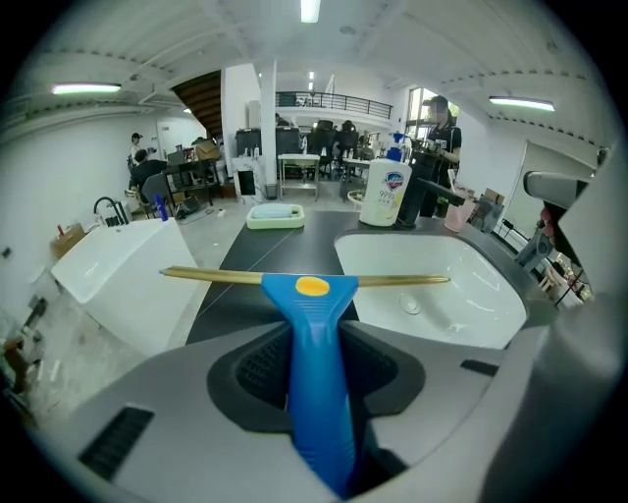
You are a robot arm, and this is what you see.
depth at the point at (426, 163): 0.27 m.
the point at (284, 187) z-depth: 2.90 m.
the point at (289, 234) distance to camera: 0.31 m.
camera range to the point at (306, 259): 0.26 m.
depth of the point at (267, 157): 2.67 m.
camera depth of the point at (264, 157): 2.61 m.
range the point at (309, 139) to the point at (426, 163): 3.30 m.
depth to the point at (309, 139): 2.76 m.
